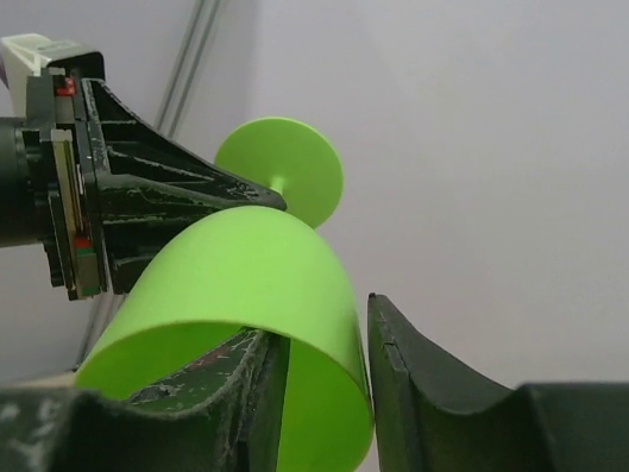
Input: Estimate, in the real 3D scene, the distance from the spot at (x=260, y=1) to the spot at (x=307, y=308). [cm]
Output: 70.6 cm
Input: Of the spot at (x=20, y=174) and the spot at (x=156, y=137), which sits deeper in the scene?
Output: the spot at (x=156, y=137)
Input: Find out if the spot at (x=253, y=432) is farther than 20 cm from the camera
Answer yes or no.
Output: no
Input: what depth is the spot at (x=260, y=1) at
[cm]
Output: 71.8 cm
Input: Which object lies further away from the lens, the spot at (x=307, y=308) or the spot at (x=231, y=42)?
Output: the spot at (x=231, y=42)
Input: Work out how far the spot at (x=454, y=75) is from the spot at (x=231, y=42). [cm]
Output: 37.9 cm
